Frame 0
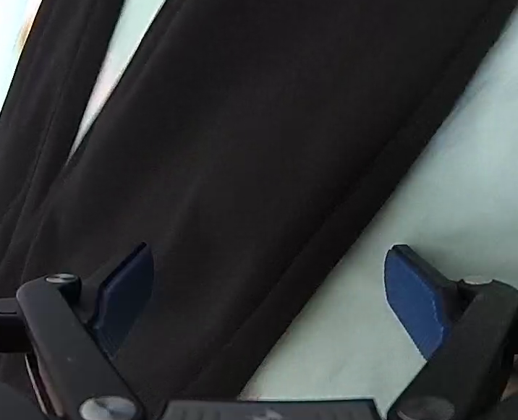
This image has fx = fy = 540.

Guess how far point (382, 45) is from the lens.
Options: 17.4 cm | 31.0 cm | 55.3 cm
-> 17.4 cm
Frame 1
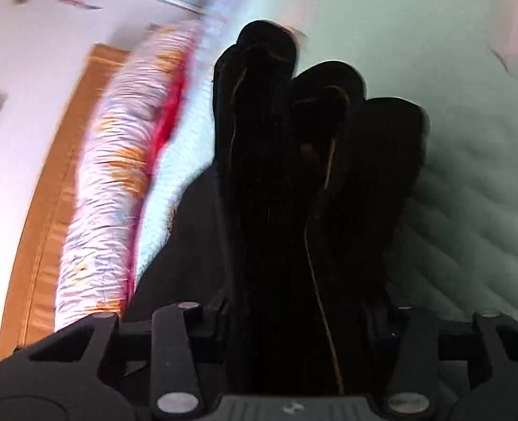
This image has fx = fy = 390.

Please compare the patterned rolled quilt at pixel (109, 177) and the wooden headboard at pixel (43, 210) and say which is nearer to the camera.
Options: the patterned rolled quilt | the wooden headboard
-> the patterned rolled quilt
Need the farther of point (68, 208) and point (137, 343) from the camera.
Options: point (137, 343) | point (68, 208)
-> point (68, 208)
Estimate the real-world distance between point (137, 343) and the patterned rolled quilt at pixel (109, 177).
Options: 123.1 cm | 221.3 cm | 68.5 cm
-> 123.1 cm
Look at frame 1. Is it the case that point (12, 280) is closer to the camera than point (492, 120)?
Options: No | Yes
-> No
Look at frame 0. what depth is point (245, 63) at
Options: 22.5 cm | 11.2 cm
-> 22.5 cm
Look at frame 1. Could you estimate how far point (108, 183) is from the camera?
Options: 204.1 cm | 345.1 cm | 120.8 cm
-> 120.8 cm
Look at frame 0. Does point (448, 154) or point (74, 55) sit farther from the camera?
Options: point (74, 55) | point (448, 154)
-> point (74, 55)
